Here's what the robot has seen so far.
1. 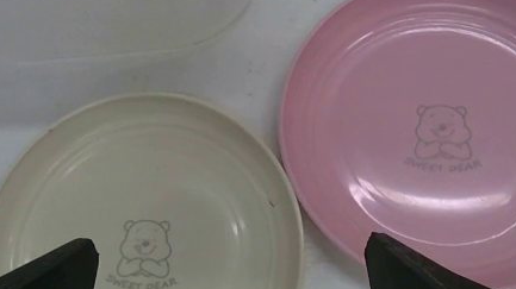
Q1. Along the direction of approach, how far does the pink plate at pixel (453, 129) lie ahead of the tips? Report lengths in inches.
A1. Still 5.2 inches.

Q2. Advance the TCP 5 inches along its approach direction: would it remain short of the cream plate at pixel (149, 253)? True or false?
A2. false

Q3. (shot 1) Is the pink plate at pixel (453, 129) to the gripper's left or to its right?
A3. That's right.

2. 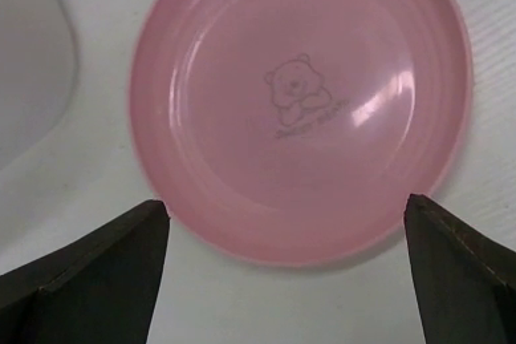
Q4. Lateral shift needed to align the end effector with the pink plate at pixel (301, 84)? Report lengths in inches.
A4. From here, 0.2 inches right.

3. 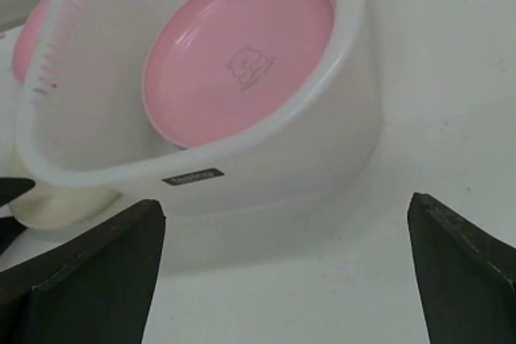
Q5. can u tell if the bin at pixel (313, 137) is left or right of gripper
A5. I'm going with right.

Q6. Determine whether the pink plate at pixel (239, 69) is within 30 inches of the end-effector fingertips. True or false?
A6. true

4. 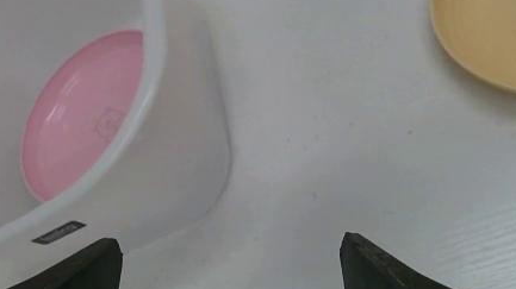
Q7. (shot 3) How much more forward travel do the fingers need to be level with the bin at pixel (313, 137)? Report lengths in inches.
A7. 5.4 inches in the pointing direction.

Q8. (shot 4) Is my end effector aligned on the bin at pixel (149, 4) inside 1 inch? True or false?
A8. false

